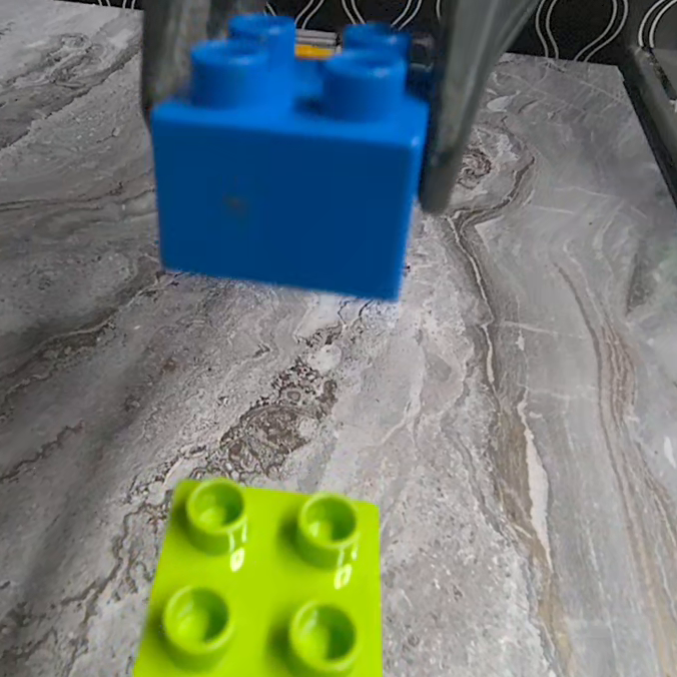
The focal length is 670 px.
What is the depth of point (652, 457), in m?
0.257
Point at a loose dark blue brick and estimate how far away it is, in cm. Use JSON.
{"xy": [282, 209], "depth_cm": 9.1}
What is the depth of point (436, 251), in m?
0.346
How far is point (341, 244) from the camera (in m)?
0.093
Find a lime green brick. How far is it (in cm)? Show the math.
Position in the image: (257, 644)
Edge pixels: (143, 634), (381, 670)
Span in the image = sqrt((381 - 143)**2 + (670 - 634)**2) = 241 px
Actual span ~ 3.1 cm
Depth = focal length * actual span / span in the image = 670 * 3.1 / 241 = 8.6 cm
